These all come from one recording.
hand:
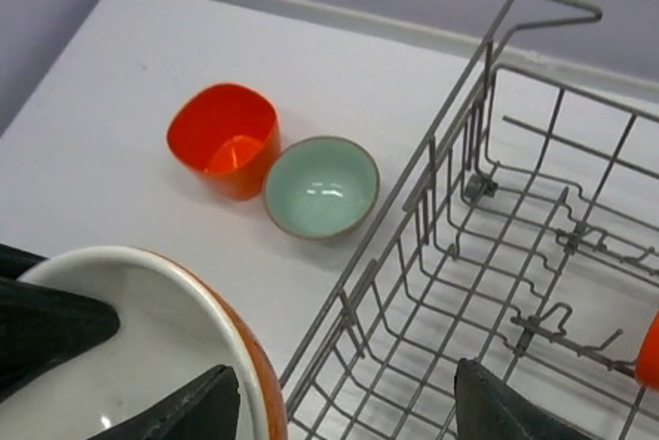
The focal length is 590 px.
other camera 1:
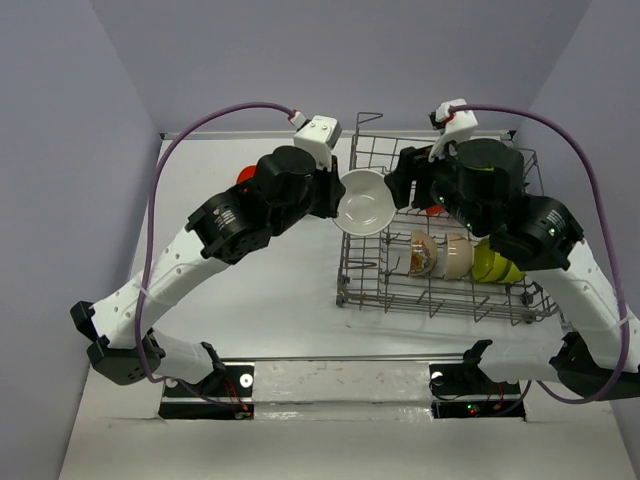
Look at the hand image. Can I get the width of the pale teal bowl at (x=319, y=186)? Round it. Approximately 5 in.
